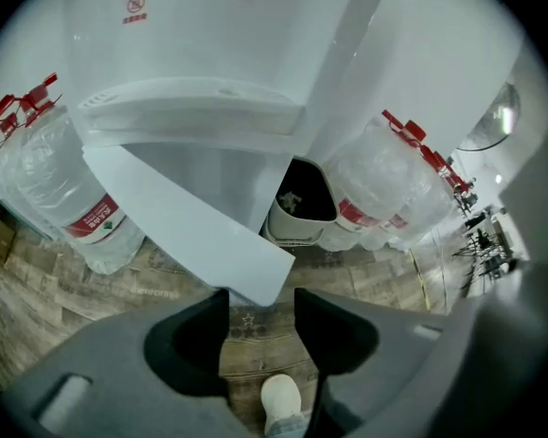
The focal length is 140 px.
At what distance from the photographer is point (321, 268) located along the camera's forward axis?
0.535 metres

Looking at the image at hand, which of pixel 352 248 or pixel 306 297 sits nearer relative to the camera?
pixel 306 297

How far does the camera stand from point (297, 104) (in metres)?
0.112

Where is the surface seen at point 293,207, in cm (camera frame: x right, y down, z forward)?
(6.0, -3.5, 43.1)

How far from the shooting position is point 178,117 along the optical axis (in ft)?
0.286

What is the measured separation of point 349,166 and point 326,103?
28.8 cm

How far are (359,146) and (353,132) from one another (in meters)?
0.081

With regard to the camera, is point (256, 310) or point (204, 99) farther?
point (256, 310)

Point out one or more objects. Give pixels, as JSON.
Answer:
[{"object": "white shoe", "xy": [280, 399]}, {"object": "white water dispenser", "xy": [198, 41]}, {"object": "flat white cabinet door", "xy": [184, 215]}]

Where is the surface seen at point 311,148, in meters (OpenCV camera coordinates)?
(0.131, -0.242, 0.456)

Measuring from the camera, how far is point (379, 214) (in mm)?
376

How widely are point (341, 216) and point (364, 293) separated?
38.7 centimetres

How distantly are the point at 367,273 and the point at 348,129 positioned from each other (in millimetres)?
607

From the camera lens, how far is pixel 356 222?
43.0 cm

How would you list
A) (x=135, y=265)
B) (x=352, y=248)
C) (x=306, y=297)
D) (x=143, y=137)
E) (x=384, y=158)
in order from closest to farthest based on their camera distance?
(x=306, y=297)
(x=143, y=137)
(x=384, y=158)
(x=135, y=265)
(x=352, y=248)

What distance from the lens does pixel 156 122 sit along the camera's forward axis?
85 millimetres

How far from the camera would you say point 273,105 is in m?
0.103

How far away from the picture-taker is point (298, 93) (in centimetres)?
10.8
